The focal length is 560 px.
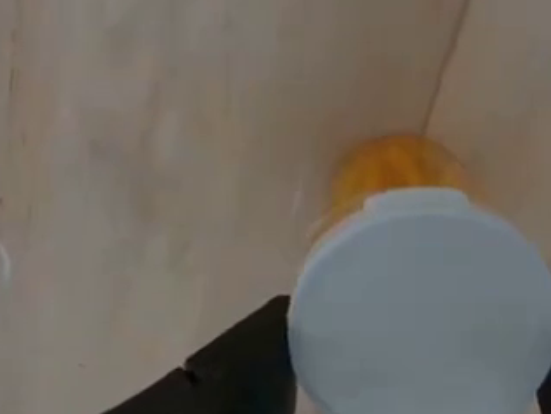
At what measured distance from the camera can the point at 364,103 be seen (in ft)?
0.48

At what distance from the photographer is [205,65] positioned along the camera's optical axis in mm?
150

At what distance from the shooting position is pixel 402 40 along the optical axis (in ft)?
0.46

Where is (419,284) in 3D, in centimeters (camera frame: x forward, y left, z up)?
(9.2, -2.4, -1.3)

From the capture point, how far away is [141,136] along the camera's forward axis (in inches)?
6.26

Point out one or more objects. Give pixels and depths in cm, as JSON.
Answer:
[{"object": "amber medicine bottle", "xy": [421, 312], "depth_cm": 9.3}]

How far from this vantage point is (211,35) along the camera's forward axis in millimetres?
148

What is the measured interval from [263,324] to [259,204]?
0.238ft

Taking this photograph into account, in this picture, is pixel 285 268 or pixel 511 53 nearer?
pixel 511 53

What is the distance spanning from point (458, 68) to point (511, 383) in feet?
0.27

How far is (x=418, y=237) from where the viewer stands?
0.09m

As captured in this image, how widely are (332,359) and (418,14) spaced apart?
8.9 cm

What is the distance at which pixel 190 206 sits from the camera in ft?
0.54

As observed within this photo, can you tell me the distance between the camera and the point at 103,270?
17.4 centimetres

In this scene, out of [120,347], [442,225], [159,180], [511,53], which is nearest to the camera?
[442,225]

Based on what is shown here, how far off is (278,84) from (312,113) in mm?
11

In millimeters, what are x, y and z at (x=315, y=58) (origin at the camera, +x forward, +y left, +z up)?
(146, -11, 38)

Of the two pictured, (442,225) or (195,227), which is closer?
(442,225)
